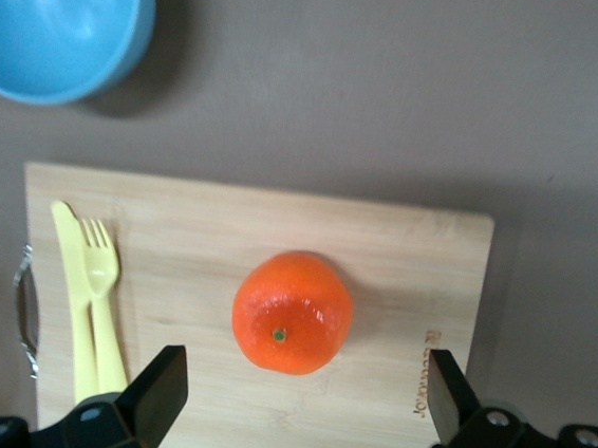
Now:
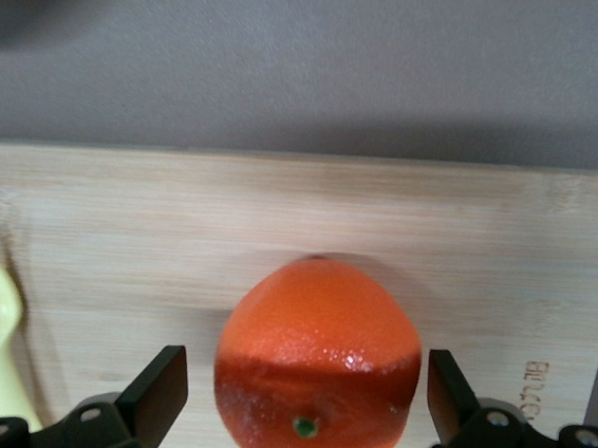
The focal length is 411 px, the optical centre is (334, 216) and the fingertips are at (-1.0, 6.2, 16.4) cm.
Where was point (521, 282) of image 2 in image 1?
[421, 277]
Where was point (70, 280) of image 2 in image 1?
[149, 257]
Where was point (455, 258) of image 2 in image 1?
[382, 259]
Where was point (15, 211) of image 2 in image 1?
[124, 213]
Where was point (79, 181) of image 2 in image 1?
[163, 197]
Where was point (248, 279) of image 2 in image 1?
[256, 263]
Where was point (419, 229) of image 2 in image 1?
[360, 240]
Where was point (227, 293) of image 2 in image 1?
[243, 271]
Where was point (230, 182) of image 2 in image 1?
[251, 204]
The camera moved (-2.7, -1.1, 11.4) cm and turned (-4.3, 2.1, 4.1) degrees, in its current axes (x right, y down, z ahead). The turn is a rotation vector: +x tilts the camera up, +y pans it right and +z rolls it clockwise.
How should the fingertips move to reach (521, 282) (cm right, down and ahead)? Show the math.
Match in image 1: (421, 277)
Lens distortion: small
Corrected for the turn = (421, 277) rotated by (4.3, -2.1, -4.1) degrees = (408, 240)
Shift in x = 408 - 521 = -113 px
Pixels from centre = 408 - 334 = 74 px
Depth = (focal length × move right - pixels from centre × move ahead) / shift = (411 × (-2.7) - 74 × 11.4) / (-113) = (-1109.7 - 843.6) / (-113) = -1953.3 / (-113) = 17.3 cm
Right of the camera = (x - centre x) × depth / focal length = (521 - 334) × 17.3 / 411 = 7.9 cm
Down from the camera = (y - centre y) × depth / focal length = (282 - 216) × 17.3 / 411 = 2.8 cm
From the fingertips = (right, down, depth) - fingertips = (7.9, 2.8, 17.3) - (-1.0, 6.2, 16.4) = (8.9, -3.4, 0.9) cm
If I closed now, would that point be between the fingertips? no
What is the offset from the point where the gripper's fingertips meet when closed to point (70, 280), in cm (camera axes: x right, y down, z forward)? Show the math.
Match in image 1: (149, 257)
Lens distortion: small
Corrected for the turn = (149, 257) rotated by (4.3, -2.1, -4.1) degrees = (134, 240)
Shift in x = 134 - 70 = 64 px
Pixels from centre = 134 - 334 = -200 px
Depth = (focal length × move right - pixels from centre × move ahead) / shift = (411 × (-2.7) - (-200) × 11.4) / 64 = (-1109.7 - (-2280)) / 64 = 1170.3 / 64 = 18.3 cm
Right of the camera ≈ -11.9 cm
Down from the camera ≈ 2.9 cm
From the fingertips = (right, down, depth) - fingertips = (-11.9, 2.9, 18.3) - (-1.0, 6.2, 16.4) = (-10.9, -3.3, 1.9) cm
If I closed now, would that point be between the fingertips? no
